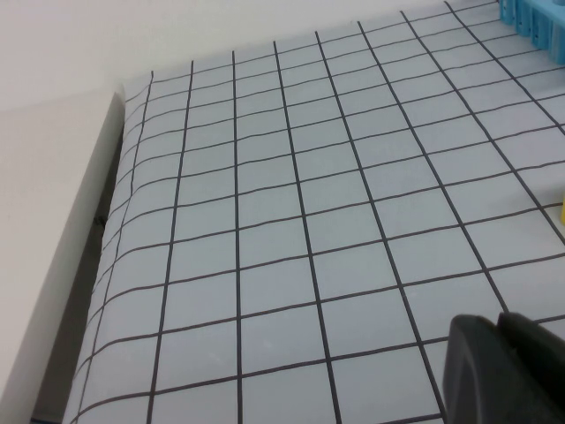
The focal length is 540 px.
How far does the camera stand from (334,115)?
1.583 feet

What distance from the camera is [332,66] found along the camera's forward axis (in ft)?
1.831

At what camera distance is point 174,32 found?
607 millimetres

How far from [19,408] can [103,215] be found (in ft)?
0.729

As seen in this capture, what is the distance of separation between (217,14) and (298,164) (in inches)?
10.31

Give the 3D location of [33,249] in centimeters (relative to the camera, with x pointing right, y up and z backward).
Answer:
(-19.7, -2.5, -42.4)

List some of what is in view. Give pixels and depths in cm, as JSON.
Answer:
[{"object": "gridded mat", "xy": [291, 230], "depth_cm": 37.2}, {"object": "blue test tube rack", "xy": [535, 18], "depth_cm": 48.1}]

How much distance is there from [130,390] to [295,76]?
0.368m

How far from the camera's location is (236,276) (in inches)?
13.67

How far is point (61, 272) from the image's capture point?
1.358 ft

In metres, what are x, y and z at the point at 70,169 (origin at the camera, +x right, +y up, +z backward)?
(-0.204, 0.046, -0.513)

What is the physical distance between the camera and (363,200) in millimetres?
382

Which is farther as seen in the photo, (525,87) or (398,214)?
(525,87)

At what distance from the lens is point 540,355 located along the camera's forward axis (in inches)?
3.74

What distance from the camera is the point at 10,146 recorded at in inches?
22.80

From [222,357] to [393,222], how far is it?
14.3 centimetres

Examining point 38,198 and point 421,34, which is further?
point 421,34

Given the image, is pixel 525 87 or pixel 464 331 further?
pixel 525 87
